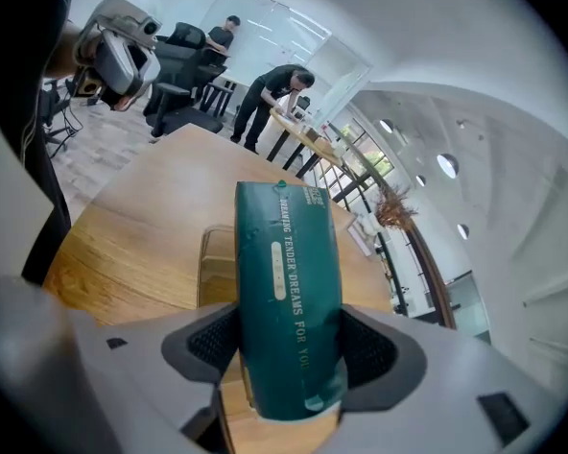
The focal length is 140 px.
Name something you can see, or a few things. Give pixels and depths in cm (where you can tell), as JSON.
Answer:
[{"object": "pack", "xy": [286, 276], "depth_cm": 8.5}, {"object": "holder", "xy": [216, 264]}]

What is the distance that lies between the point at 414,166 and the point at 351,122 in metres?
2.988

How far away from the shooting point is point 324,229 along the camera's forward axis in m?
0.099

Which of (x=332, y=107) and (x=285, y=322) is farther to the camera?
(x=332, y=107)

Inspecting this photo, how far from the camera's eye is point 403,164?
4.512m

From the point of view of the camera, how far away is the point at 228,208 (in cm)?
34.2

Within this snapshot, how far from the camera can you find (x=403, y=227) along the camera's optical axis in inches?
21.76

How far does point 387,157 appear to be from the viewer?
4.613m

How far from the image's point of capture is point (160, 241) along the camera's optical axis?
21.6cm

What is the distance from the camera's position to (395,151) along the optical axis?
4292 millimetres

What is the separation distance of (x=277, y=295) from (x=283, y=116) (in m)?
1.721

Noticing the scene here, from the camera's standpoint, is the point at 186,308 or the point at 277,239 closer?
the point at 277,239

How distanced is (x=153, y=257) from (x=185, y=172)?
0.753 feet

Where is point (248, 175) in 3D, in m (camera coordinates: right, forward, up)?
(-0.116, 0.449, 0.168)

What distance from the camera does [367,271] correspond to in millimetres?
565

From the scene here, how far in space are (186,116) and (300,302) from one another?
1.555 meters

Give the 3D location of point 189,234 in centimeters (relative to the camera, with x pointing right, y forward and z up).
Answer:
(-18.6, 25.7, -1.4)

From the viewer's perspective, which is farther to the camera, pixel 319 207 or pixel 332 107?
pixel 332 107
